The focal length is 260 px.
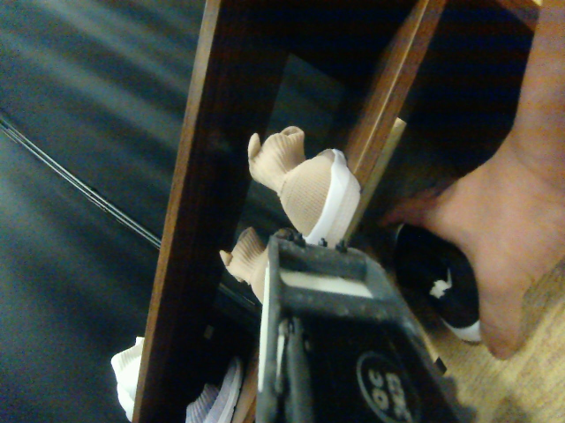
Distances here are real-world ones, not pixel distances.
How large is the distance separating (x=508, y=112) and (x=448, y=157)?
68mm

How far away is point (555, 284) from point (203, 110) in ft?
0.748

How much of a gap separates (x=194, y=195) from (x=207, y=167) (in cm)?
2.4

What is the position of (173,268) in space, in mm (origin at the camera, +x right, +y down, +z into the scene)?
(-76, 66, 227)

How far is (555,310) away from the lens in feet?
0.439

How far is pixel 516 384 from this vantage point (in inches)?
5.49

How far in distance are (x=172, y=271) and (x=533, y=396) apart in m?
0.242

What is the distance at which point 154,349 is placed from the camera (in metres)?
0.257

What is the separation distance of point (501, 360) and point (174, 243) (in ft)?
0.750

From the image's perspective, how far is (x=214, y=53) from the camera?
165 mm

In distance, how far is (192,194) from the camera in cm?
20.6

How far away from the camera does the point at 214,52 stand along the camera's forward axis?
0.541 feet

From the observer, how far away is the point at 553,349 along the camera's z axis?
0.127 metres

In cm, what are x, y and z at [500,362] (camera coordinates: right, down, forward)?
(14.1, 10.1, 15.2)

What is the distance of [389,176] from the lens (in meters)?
0.382

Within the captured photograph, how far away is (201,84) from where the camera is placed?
168 mm

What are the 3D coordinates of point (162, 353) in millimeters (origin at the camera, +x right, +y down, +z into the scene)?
(-104, 171, 280)
